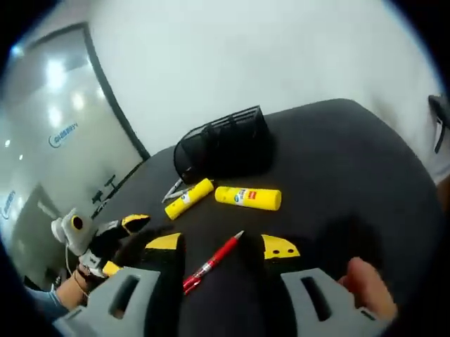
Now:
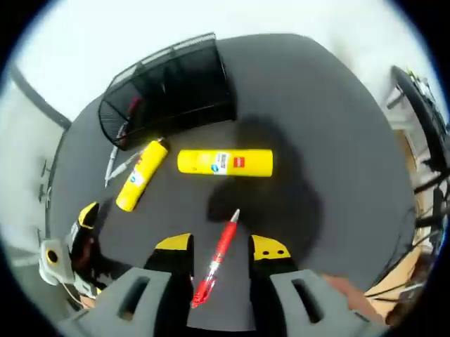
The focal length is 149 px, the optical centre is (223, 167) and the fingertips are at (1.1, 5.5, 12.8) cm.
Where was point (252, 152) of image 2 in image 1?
[264, 189]
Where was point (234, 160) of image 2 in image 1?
[249, 193]
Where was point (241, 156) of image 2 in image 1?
[254, 191]
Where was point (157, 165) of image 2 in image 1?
[204, 194]
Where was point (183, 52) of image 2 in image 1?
[237, 118]
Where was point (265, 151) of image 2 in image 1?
[274, 190]
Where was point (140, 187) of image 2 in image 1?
[187, 204]
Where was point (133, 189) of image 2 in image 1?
[181, 204]
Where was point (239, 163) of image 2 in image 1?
[252, 195]
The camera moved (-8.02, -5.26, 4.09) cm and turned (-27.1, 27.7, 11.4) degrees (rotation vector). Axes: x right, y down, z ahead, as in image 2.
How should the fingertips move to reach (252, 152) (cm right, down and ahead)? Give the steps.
Same point in image 1: (264, 189)
Lens distortion: small
Without the rotation = (264, 189) rotated by (27.1, -27.7, -11.4) degrees = (186, 114)
Shift in x = 186 - 252 = -66 px
Pixels from centre = 186 - 223 = -37 px
Depth = (focal length × move right - pixels from centre × move ahead) / shift = (149 × (-8.02) - (-37) × 4.09) / (-66) = (-1194.98 - (-151.33)) / (-66) = -1043.65 / (-66) = 15.8 cm
Right of the camera = (x - centre x) × depth / focal length = (252 - 223) × 15.8 / 149 = 3.1 cm
Down from the camera = (y - centre y) × depth / focal length = (152 - 167) × 15.8 / 149 = -1.6 cm
Offset = (right, down, depth) - fingertips = (3.1, -1.6, 15.8) - (1.1, 5.5, 12.8) = (2.0, -7.1, 3.0) cm
Between the fingers? no
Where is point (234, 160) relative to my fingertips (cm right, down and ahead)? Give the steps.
Same point in image 1: (249, 193)
Lens distortion: small
Without the rotation = (249, 193) rotated by (27.1, -27.7, -11.4) degrees = (171, 121)
Shift in x = 171 - 234 = -63 px
Pixels from centre = 171 - 223 = -52 px
Depth = (focal length × move right - pixels from centre × move ahead) / shift = (149 × (-8.02) - (-52) × 4.09) / (-63) = (-1194.98 - (-212.68)) / (-63) = -982.3 / (-63) = 15.6 cm
Right of the camera = (x - centre x) × depth / focal length = (234 - 223) × 15.6 / 149 = 1.2 cm
Down from the camera = (y - centre y) × depth / focal length = (160 - 167) × 15.6 / 149 = -0.7 cm
Offset = (right, down, depth) - fingertips = (1.2, -0.7, 15.6) - (1.1, 5.5, 12.8) = (0.1, -6.2, 2.8) cm
Between the fingers? no
